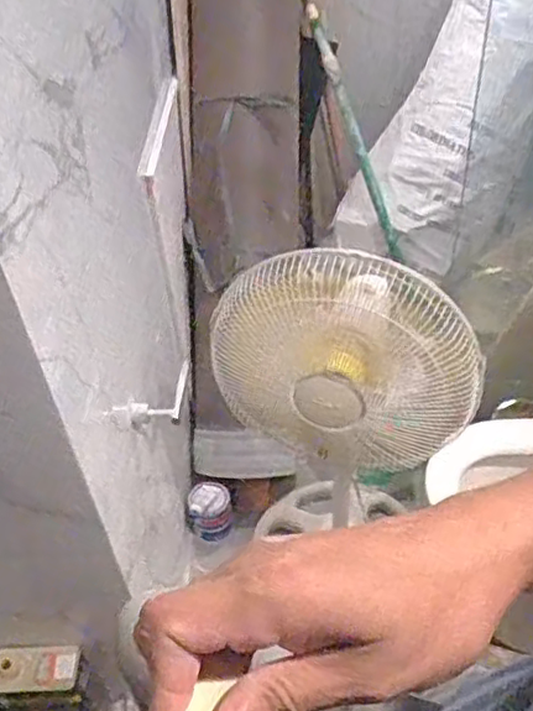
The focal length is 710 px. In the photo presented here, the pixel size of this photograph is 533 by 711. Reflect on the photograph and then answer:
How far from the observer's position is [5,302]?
2.589 feet

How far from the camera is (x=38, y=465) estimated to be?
973 millimetres

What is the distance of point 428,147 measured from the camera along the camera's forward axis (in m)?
1.90

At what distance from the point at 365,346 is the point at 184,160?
0.78 metres

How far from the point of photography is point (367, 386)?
113.7 cm

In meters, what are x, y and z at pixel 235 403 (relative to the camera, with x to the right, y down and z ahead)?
(-0.058, 0.091, 1.316)

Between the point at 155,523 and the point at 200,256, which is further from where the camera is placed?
the point at 200,256

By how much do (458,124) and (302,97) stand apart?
0.41 meters

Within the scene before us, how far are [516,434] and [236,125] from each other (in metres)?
0.98

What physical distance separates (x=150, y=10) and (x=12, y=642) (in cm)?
140.9

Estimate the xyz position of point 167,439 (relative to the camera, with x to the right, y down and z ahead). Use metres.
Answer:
(-0.238, 0.203, 1.683)

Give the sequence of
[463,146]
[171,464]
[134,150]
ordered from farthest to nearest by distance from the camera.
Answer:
[463,146], [171,464], [134,150]

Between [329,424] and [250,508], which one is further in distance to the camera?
[250,508]

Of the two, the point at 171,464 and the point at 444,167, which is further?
the point at 444,167

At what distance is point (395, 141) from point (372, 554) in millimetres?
1787

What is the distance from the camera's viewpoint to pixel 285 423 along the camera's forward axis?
1340 millimetres

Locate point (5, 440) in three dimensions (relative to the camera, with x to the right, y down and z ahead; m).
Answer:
(-0.352, 0.115, 0.939)

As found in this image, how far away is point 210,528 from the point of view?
1759 millimetres

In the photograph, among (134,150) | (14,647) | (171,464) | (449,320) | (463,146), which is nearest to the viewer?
(449,320)

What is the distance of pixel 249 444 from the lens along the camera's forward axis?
1.78 m

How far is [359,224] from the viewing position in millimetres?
1925

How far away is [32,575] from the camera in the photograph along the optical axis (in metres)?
1.23

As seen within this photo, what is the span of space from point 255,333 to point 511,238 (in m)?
0.96
